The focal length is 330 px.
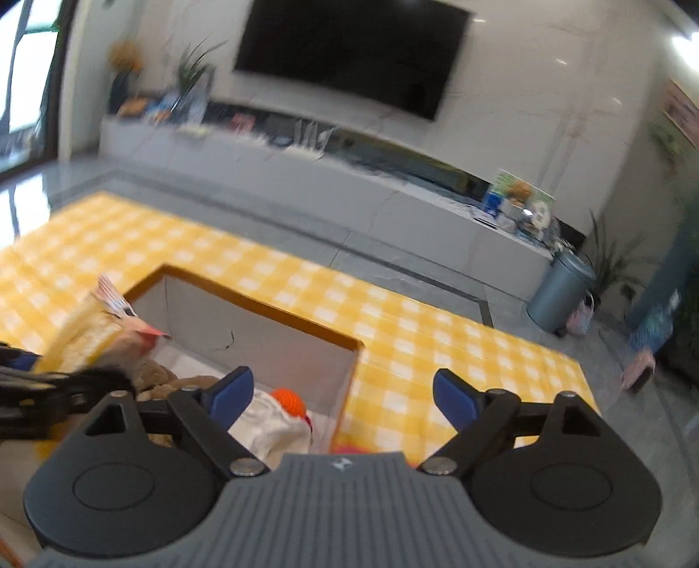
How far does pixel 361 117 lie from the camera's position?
164.2 centimetres

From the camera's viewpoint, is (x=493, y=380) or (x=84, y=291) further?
(x=493, y=380)

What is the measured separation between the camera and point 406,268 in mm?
1578

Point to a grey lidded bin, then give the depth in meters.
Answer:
(559,290), 1.420 meters

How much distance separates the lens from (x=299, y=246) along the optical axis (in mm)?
1458

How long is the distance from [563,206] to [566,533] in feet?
6.872

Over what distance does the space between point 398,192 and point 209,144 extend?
1.110 m

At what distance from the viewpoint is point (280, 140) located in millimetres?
1692

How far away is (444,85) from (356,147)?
623 millimetres

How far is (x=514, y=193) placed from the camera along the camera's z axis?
159.4 centimetres

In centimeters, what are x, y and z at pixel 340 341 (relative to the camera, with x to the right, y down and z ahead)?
(-0.4, 4.2, 28.5)

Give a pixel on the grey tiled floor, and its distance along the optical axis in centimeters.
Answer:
[437,271], 165.2 centimeters

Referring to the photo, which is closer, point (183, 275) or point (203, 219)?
point (183, 275)

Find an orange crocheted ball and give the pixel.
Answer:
[288,401]

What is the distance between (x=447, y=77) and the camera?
1332 millimetres

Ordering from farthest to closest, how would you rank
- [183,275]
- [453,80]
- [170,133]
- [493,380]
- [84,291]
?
[170,133], [453,80], [493,380], [84,291], [183,275]

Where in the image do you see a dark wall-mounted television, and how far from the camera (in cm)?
[349, 57], 138.4 cm

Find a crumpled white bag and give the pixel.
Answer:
(270, 430)

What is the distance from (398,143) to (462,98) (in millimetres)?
453

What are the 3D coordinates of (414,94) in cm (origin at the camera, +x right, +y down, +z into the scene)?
(35.5, -102.1, 142.4)

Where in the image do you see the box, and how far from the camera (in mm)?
(262,340), 307 mm

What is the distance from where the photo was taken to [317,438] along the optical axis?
305 mm

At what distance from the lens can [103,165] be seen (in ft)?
5.539
